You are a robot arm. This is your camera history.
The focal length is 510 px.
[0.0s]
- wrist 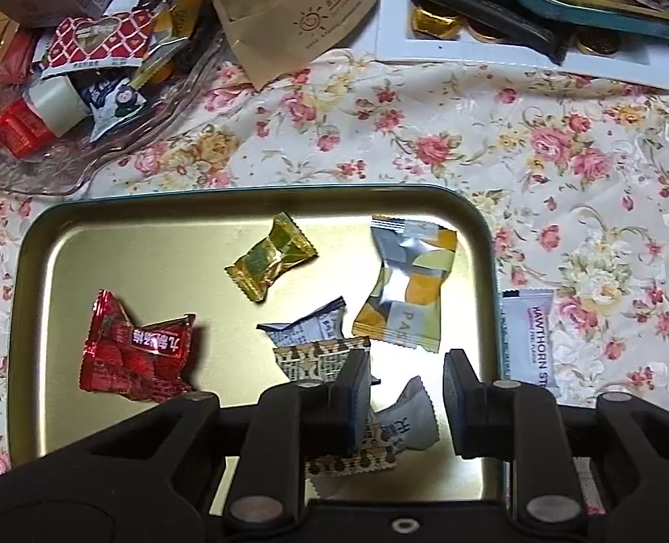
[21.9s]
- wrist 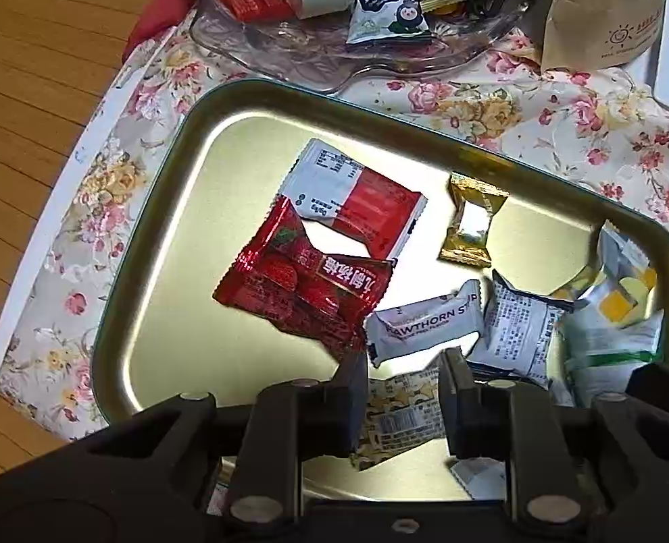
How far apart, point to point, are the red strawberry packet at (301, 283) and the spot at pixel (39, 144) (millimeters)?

617

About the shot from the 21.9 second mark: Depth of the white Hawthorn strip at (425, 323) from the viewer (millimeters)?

260

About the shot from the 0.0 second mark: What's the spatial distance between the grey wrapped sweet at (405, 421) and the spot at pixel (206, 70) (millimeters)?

267

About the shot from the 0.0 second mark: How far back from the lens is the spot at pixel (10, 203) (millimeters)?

337

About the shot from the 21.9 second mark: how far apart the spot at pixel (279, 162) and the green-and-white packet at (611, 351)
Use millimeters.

216

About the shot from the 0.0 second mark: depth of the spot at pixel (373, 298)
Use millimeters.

286

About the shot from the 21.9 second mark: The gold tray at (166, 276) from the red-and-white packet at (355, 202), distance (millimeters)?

115

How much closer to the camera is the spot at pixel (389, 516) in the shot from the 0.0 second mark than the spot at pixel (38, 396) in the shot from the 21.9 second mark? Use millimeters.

203

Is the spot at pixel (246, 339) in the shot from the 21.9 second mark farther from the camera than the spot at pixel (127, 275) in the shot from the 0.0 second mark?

nope

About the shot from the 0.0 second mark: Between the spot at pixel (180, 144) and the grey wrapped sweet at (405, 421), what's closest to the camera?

grey wrapped sweet at (405, 421)

